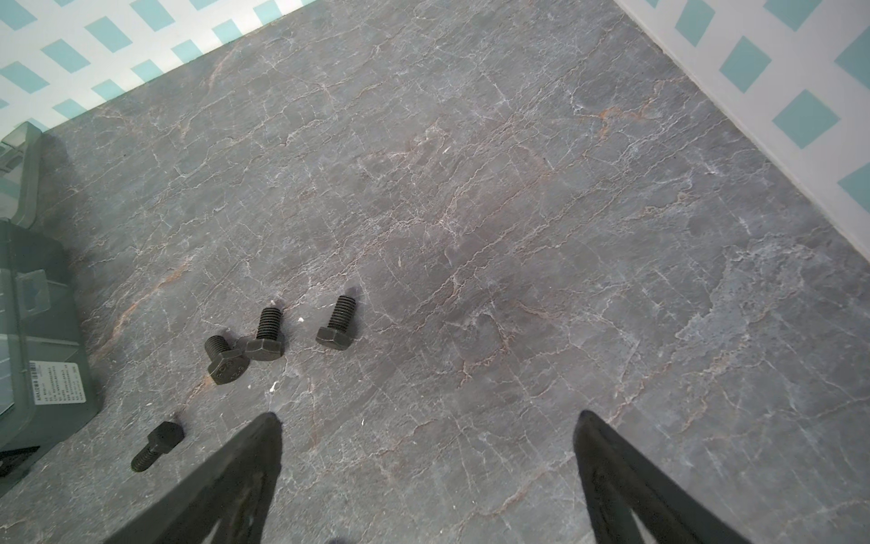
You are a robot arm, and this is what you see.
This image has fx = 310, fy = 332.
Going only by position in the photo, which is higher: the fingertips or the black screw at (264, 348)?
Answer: The black screw at (264, 348) is higher in the photo.
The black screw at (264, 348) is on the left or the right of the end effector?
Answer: That's left.
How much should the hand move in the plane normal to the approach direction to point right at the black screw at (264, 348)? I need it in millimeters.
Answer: Move the gripper 110mm to the left and 57mm down.
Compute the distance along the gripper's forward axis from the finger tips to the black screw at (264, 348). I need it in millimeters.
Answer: The black screw at (264, 348): 101mm.
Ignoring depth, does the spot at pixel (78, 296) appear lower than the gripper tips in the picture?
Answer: No.
